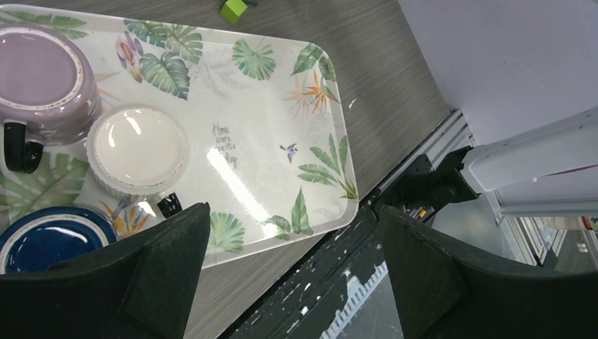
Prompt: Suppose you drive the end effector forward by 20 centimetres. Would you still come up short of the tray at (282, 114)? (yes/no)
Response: yes

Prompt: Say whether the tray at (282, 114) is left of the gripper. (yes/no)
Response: yes

